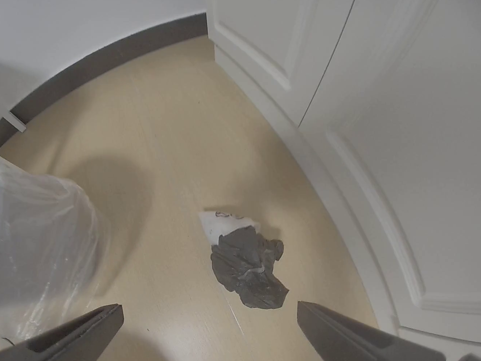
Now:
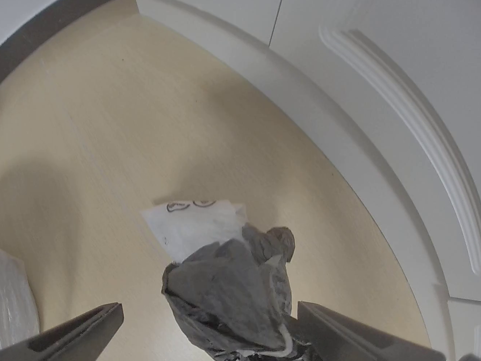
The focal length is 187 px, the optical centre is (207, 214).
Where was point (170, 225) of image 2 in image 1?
[216, 223]
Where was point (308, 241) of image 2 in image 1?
[297, 258]
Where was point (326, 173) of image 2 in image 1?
[321, 216]
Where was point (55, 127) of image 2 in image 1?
[141, 138]
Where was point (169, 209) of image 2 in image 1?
[216, 215]
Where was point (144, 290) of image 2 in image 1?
[183, 262]
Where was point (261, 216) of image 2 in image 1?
[269, 232]
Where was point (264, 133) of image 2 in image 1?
[284, 181]
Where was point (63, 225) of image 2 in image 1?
[136, 207]
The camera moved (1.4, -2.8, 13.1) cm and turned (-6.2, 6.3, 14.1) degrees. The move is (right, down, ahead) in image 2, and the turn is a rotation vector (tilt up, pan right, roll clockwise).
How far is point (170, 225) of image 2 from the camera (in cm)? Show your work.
Match in image 1: (216, 223)
Lens distortion: small
Corrected for the turn = (216, 223) rotated by (6.2, -6.3, -14.1) degrees = (195, 203)
Disparity in x = 195 - 170 = 25 px
Pixels from centre = 195 - 207 = -12 px
Depth = (focal length * move right - pixels from centre * move ahead) / disparity = (187 * 1.4 - (-12) * 13.1) / 25 = (261.8 - (-157.2)) / 25 = 419 / 25 = 16.8 cm
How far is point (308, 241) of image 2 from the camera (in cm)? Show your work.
Match in image 1: (297, 258)
Lens distortion: too large to triangulate
Depth by eye ≈ 22.3 cm
